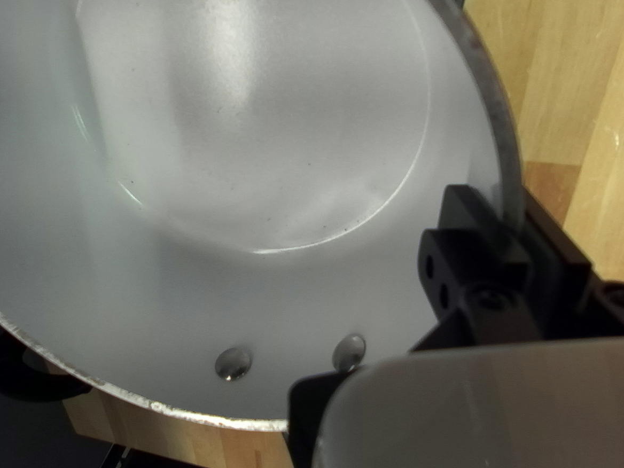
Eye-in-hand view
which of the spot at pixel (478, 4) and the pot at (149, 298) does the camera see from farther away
From the camera's viewpoint, the farther of the spot at pixel (478, 4) and the pot at (149, 298) is the spot at pixel (478, 4).

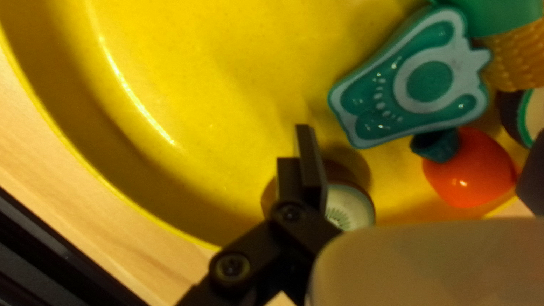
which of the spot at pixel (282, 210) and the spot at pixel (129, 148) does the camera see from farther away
From the camera's viewpoint, the farther of the spot at pixel (282, 210) and the spot at pixel (129, 148) is the spot at pixel (129, 148).

